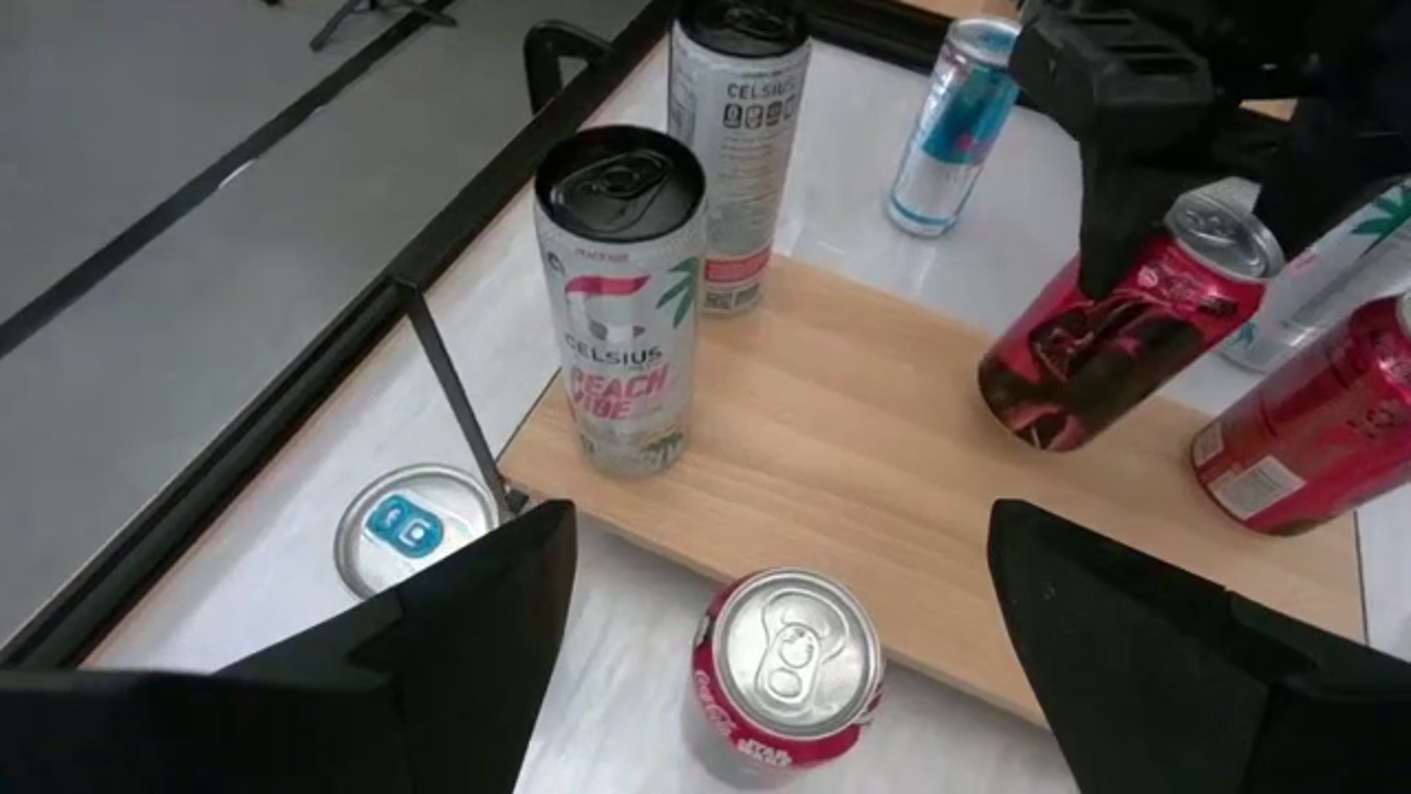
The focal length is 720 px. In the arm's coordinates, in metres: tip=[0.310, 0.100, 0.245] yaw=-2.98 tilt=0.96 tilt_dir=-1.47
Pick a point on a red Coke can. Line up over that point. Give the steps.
Red Coke can: at (785, 676)
Spot straight below the gripper: (708, 721)
Error right in the image ≈ 0.024 m
Error up in the image ≈ 0.011 m
Image right, in the arm's axes = (cos(yaw), sin(yaw)) = (cos(-2.98), sin(-2.98)) = (-0.987, -0.161)
Image up, in the arm's axes = (-sin(yaw), cos(yaw)) = (0.161, -0.987)
Move = error right × image right + error up × image up = 0.024 × (-0.987, -0.161) + 0.011 × (0.161, -0.987) = (-0.022, -0.015) m
Target = tip + move = (0.310, 0.100) + (-0.022, -0.015) = (0.288, 0.085) m
Distance to move = √((-0.022)² + (-0.015)²) = 0.027 m
Already lined up (within 0.02 m)? 0.027 ≥ 0.02, so no
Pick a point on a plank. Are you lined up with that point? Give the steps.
Plank: at (938, 442)
Spot straight below the gripper: (708, 721)
Error right in the image ≈ 0.122 m
Error up in the image ≈ 0.146 m
Image right, in the arm's axes = (cos(yaw), sin(yaw)) = (cos(-2.98), sin(-2.98)) = (-0.987, -0.161)
Image up, in the arm's axes = (-sin(yaw), cos(yaw)) = (0.161, -0.987)
Move = error right × image right + error up × image up = 0.122 × (-0.987, -0.161) + 0.146 × (0.161, -0.987) = (-0.097, -0.164) m
Target = tip + move = (0.310, 0.100) + (-0.097, -0.164) = (0.213, -0.064) m
Distance to move = √((-0.097)² + (-0.164)²) = 0.191 m
Lined up (within 0.02 m)? 0.191 ≥ 0.02, so no
